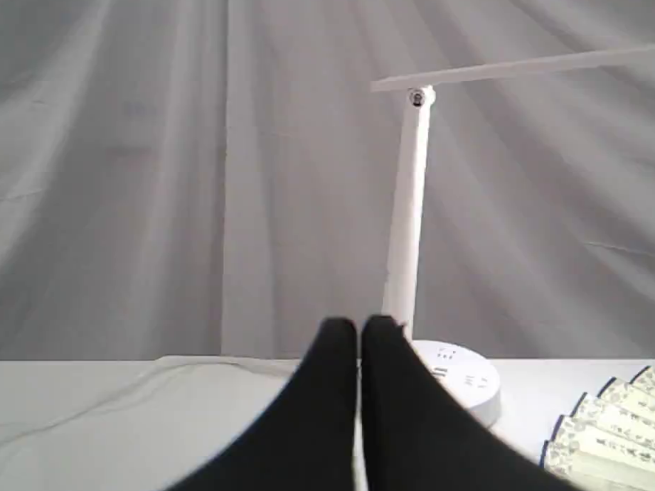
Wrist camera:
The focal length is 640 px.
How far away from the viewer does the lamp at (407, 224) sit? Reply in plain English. Somewhere near 60.9 cm.
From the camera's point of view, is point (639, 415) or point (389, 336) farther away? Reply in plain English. Point (639, 415) is farther.
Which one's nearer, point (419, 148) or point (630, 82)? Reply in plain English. Point (419, 148), it seems.
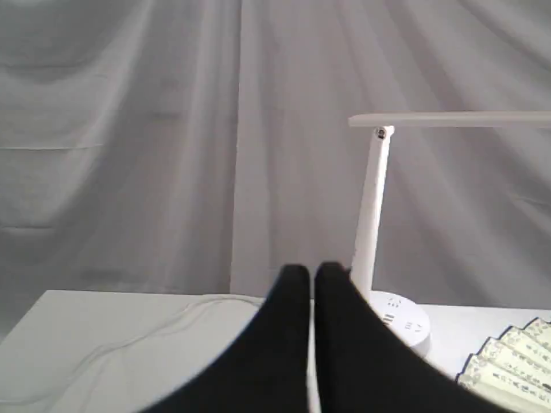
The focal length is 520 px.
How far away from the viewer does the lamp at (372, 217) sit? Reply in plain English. Somewhere near 70.7 cm.
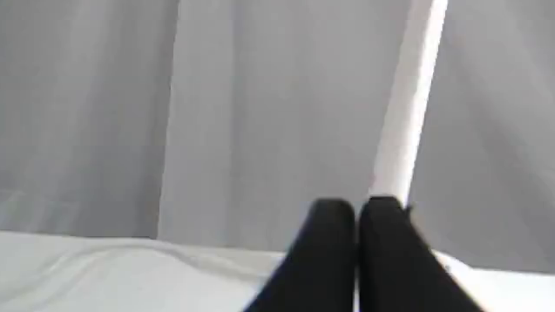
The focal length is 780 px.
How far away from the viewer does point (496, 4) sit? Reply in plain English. Somewhere near 145.5 cm.
